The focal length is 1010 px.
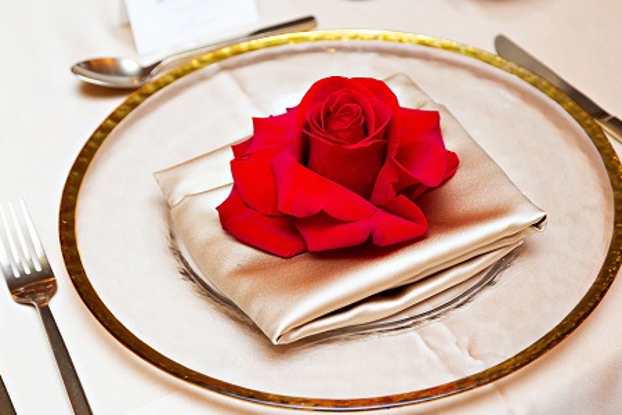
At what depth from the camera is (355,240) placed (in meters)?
0.62

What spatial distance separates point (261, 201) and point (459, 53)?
0.25 meters

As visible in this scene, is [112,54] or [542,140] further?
[112,54]

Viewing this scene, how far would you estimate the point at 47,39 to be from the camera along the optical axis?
3.11 feet

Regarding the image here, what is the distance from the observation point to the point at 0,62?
92cm

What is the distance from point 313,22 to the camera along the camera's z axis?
934mm

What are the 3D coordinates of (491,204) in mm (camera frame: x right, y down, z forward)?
(118, -2, 656)

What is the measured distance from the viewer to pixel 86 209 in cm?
71

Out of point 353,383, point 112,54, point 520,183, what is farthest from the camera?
point 112,54

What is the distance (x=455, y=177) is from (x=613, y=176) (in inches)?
4.4

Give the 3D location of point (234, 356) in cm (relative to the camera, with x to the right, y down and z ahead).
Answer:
(-5, 9, 61)

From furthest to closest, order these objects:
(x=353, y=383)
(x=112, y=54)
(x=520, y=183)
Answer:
(x=112, y=54), (x=520, y=183), (x=353, y=383)

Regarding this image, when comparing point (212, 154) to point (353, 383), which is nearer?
point (353, 383)

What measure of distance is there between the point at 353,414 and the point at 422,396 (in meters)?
0.06

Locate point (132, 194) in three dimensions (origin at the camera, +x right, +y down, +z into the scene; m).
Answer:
(-0.13, -0.01, 0.73)

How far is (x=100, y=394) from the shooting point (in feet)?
2.11

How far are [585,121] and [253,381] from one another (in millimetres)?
321

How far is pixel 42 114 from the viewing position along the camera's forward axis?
0.87 meters

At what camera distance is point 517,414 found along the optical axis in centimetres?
61

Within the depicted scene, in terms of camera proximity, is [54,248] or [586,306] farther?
[54,248]

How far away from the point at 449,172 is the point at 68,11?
1.57 feet

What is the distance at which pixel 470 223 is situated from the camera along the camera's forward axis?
65cm

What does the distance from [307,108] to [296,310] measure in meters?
0.13
